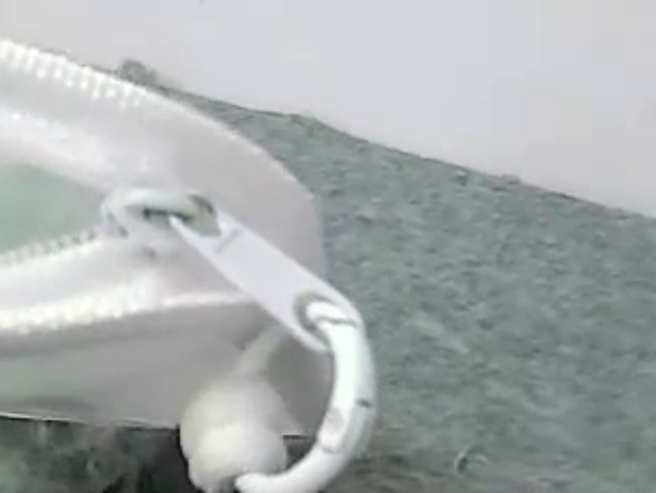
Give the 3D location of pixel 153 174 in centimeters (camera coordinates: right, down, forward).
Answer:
(-2.1, -0.9, 11.5)

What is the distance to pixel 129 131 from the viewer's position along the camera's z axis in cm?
11.5

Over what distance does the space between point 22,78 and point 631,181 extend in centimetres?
40.9

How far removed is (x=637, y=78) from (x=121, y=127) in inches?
15.02

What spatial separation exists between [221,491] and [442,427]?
190mm

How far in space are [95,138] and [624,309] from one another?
0.263 metres

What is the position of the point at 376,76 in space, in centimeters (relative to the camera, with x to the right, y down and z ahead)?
(2.4, -8.7, 50.5)

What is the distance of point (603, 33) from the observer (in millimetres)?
448

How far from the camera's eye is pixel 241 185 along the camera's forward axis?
121mm

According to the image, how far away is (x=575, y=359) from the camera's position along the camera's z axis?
12.60 inches

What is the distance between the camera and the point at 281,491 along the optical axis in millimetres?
112

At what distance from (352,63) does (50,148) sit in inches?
15.90

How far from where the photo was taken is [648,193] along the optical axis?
480mm

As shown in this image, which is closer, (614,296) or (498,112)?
(614,296)

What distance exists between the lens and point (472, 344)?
330 millimetres

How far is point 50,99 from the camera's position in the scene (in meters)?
0.114

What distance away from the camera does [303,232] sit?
0.127m

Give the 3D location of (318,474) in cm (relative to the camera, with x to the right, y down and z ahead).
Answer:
(-0.1, 2.7, 11.2)
